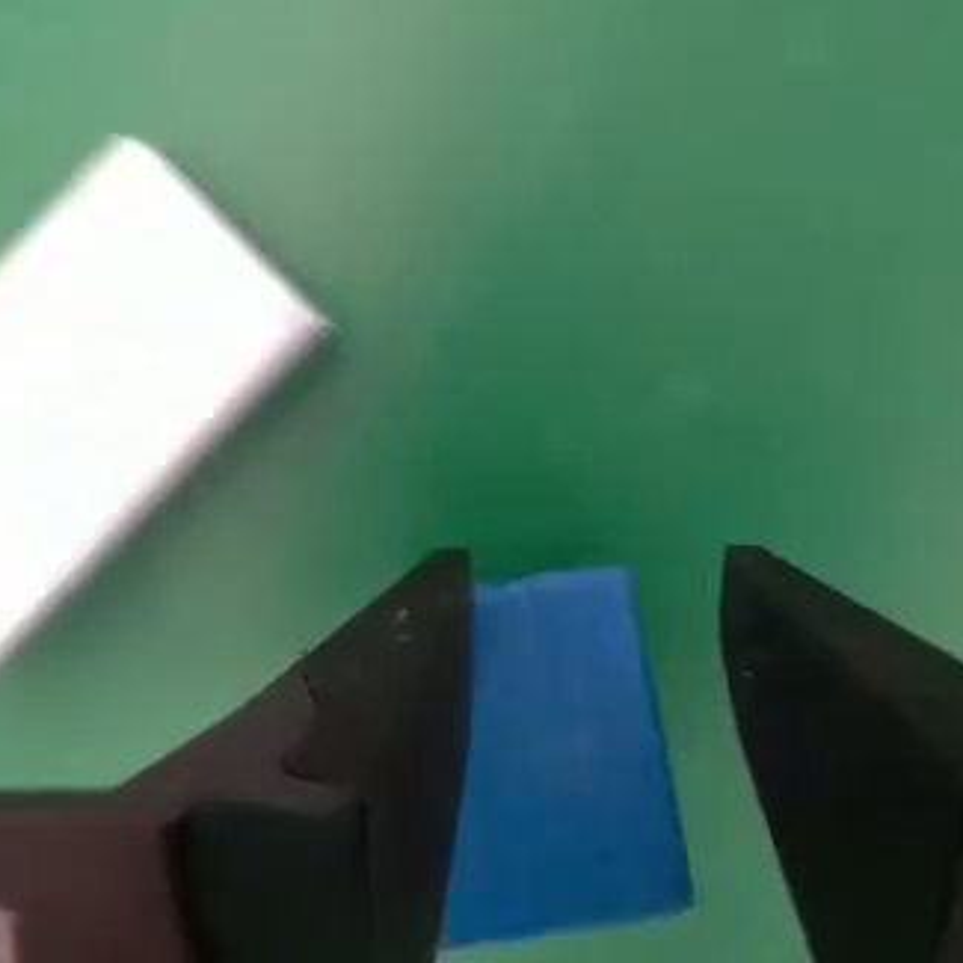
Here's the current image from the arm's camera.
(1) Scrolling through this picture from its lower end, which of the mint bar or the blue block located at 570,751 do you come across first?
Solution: The blue block
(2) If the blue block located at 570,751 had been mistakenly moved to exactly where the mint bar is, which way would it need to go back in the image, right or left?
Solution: Right
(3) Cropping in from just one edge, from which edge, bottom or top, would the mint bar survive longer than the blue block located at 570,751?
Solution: Bottom
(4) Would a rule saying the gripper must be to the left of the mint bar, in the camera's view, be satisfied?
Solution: No
